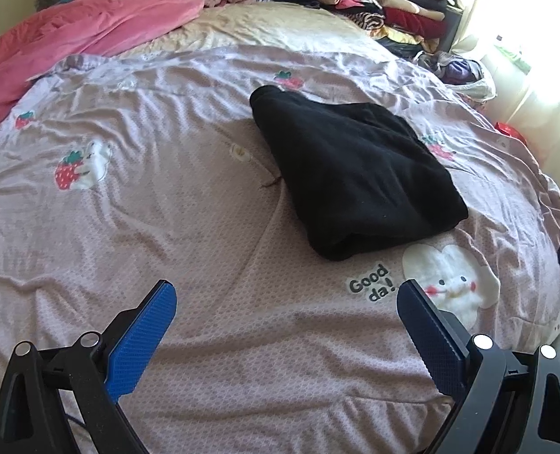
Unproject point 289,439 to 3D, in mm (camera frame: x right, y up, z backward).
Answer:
(6, -157, -156)

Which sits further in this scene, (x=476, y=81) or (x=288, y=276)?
(x=476, y=81)

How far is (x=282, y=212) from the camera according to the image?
0.889 feet

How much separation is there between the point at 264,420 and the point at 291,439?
25 millimetres

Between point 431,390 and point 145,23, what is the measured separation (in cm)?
108.8

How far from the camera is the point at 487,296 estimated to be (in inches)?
9.26

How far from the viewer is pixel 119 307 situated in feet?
0.631

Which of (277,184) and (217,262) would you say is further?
(277,184)

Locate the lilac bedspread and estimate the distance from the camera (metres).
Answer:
[151, 210], 0.260 metres

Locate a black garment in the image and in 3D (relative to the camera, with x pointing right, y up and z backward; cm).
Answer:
[356,168], at (6.7, 5.1, -23.1)

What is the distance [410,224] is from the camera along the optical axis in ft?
0.765

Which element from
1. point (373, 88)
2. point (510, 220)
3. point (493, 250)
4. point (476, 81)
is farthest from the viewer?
point (476, 81)

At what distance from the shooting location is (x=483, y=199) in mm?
319

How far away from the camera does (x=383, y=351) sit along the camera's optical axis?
0.663 feet

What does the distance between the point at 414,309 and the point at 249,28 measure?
997 mm

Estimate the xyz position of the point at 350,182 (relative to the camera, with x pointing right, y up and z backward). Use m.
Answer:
(0.059, 0.037, -0.220)

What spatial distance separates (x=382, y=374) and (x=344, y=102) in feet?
1.393

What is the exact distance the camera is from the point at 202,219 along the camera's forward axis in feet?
0.855

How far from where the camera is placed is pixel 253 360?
0.618 ft
